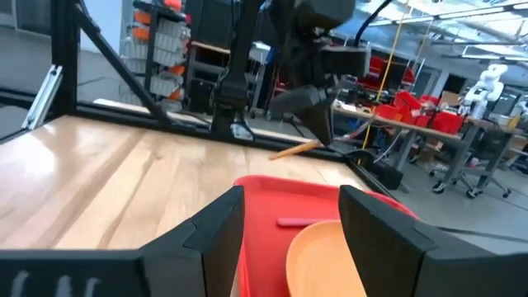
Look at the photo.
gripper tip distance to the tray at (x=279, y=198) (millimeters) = 375
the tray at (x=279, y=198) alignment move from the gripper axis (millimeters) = right 14; down 194
